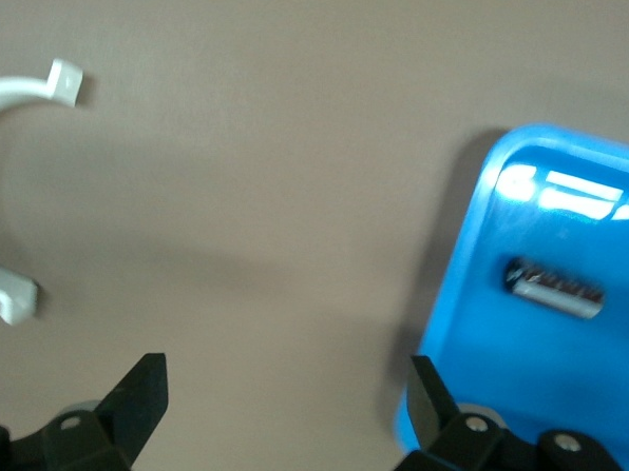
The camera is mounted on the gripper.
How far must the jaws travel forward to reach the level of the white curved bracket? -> It's 15.2 centimetres.
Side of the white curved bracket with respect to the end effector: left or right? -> The answer is left.
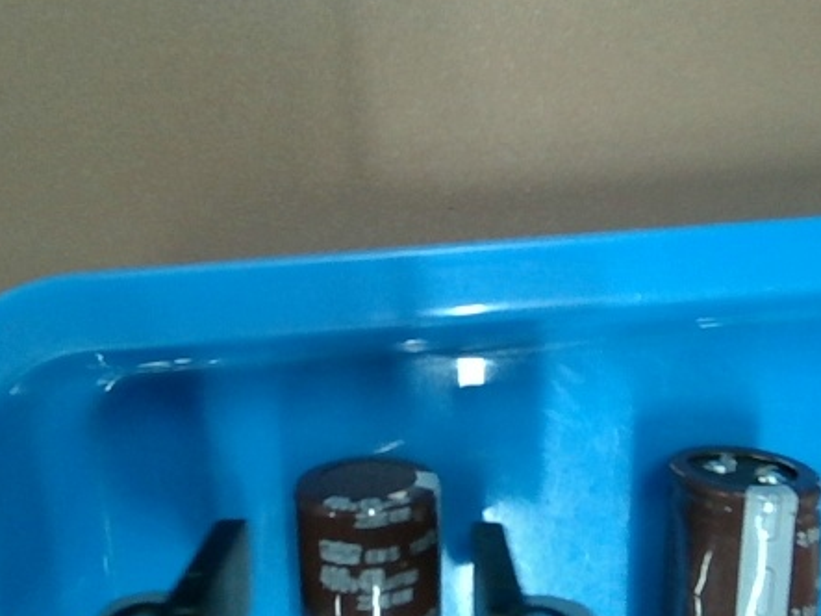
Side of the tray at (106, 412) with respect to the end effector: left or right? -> The answer is left.
